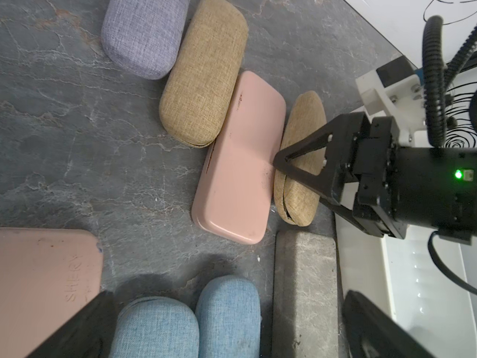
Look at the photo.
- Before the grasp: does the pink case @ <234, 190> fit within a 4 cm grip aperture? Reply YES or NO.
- NO
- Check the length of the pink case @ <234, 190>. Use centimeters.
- about 16.1 cm
